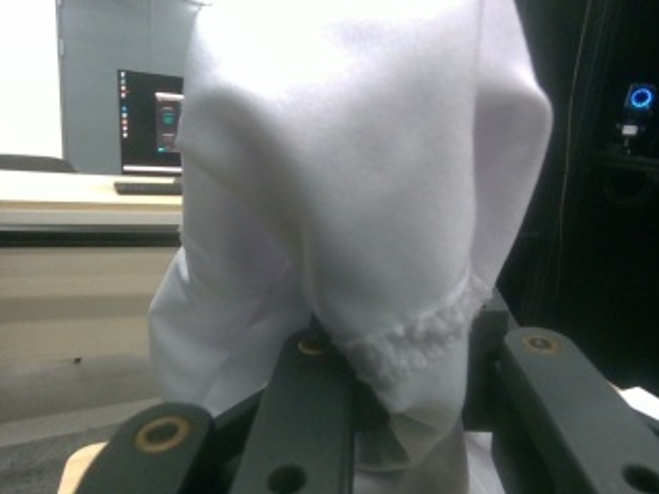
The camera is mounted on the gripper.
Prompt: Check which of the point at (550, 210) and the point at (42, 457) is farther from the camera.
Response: the point at (550, 210)

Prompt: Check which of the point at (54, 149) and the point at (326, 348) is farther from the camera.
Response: the point at (54, 149)

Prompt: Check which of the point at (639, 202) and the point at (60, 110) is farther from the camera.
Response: the point at (60, 110)

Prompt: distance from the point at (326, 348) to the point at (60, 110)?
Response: 4.4 metres

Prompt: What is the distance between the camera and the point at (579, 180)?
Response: 1.4 metres

